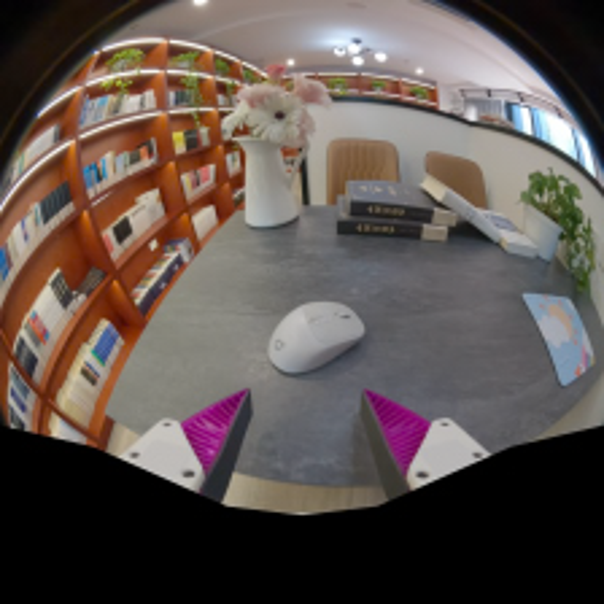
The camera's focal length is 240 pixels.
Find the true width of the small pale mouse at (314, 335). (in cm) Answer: Approximately 6.1 centimetres.
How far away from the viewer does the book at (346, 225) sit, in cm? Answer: Approximately 43.5 centimetres.
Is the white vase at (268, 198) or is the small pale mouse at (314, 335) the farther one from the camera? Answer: The white vase.
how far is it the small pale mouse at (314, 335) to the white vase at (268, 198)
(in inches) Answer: Approximately 14.0 inches.
